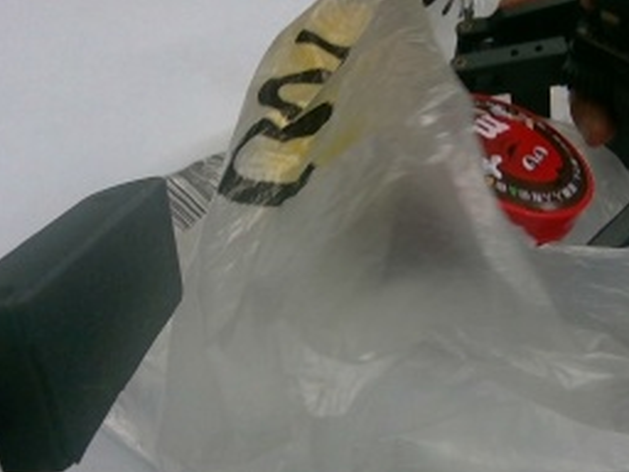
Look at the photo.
<question>Is the point at (566, 84) located more distant from the camera compared to the point at (536, 153)? Answer yes or no.</question>
<answer>yes</answer>
<question>Give me the difference in range between the point at (281, 3) and the point at (70, 446), the first being farther.</question>
<answer>around 314 mm</answer>
<question>How far away does the point at (74, 28) sit from the point where this was shot?</question>
<answer>around 308 mm</answer>
<question>In this picture, how far from the camera is the point at (244, 451)?</question>
<answer>around 165 mm</answer>
<question>Please compute the straight-line distance between the point at (244, 451) and the point at (281, 3).</question>
<answer>around 317 mm</answer>
<question>Tell me the distance between the camera and the point at (504, 190).</question>
<answer>around 162 mm</answer>
<question>Using depth, how far is the point at (70, 446) from the point at (536, 153)?</question>
<answer>around 160 mm</answer>
